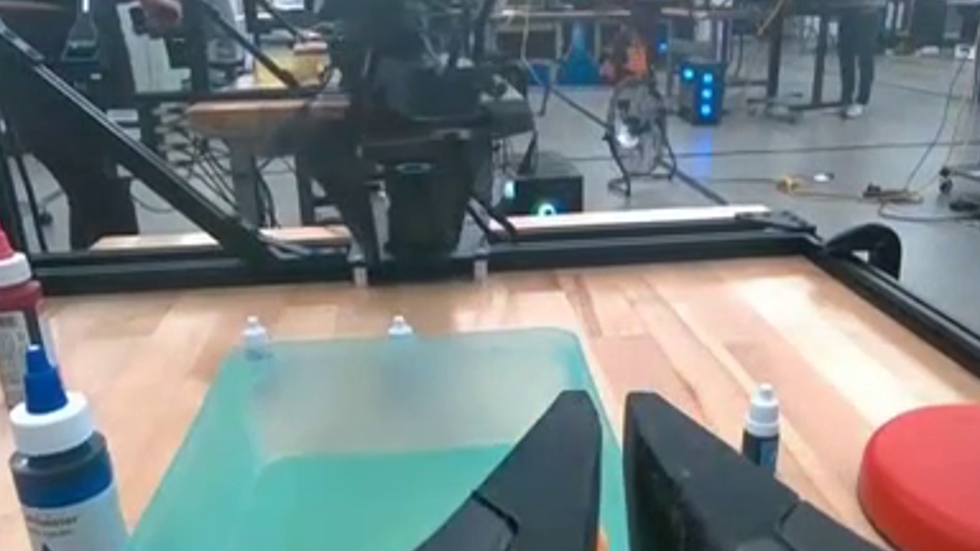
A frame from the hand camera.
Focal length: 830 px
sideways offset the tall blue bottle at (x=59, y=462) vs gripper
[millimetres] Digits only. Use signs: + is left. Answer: 169
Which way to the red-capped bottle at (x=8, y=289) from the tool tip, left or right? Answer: left
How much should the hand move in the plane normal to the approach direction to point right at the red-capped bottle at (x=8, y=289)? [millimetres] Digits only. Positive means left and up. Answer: [242, -61]
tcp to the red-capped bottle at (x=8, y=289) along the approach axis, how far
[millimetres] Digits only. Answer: 249
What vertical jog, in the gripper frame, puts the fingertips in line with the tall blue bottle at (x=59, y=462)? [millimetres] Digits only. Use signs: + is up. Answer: -88
